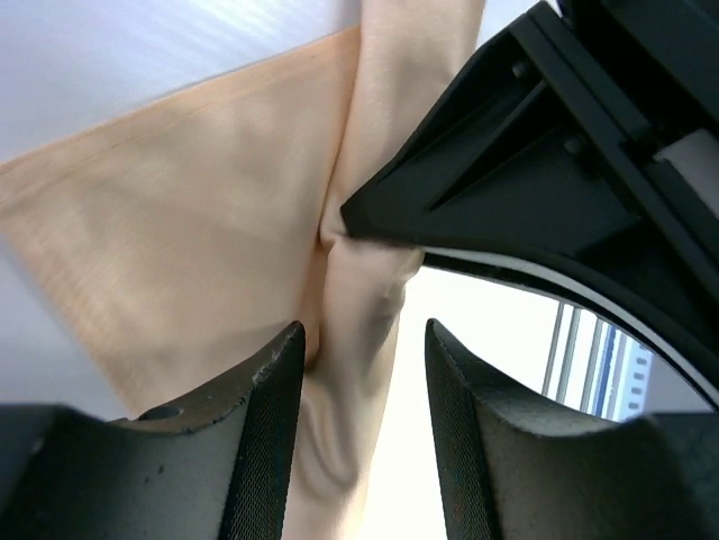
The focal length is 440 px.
Comparing the spot at pixel (x=413, y=425) with the spot at pixel (x=42, y=252), the nearer to the camera is the spot at pixel (x=42, y=252).
Given the spot at pixel (x=553, y=78) and the spot at pixel (x=175, y=231), the farther one from the lens is the spot at pixel (x=175, y=231).
Relative to the camera, the spot at pixel (x=397, y=438) is deeper than the spot at pixel (x=262, y=325) by 4.1cm.
The camera's distance to the spot at pixel (x=260, y=309) comes out to 15.5cm.
